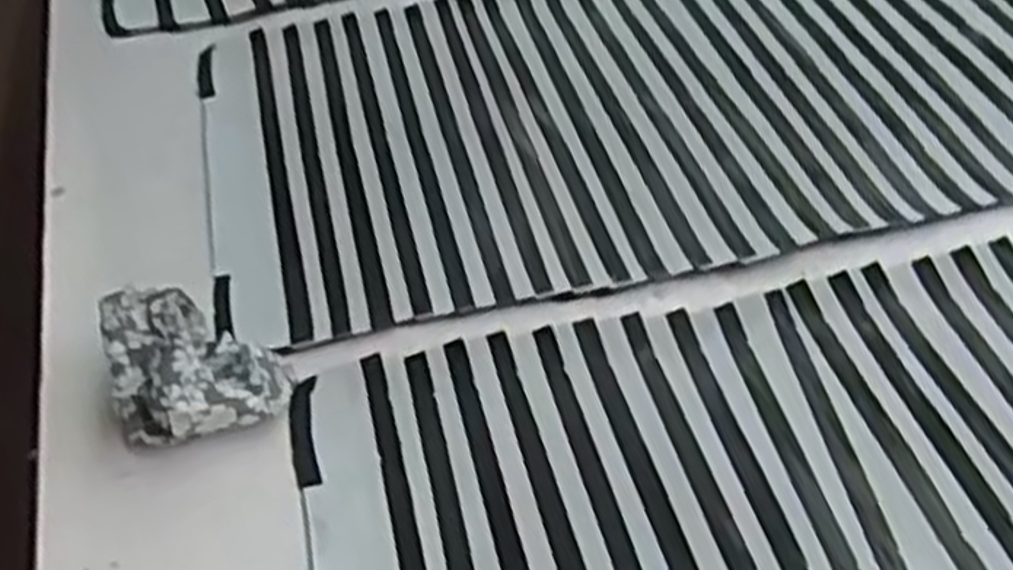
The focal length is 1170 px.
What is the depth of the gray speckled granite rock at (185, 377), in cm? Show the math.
Endpoints: (110, 382), (294, 382)
True span ≈ 6.6 cm
Apparent span = 294 - 110 = 184 px
Depth = focal length * true span / apparent span = 1170 * 6.6 / 184 = 42.0 cm
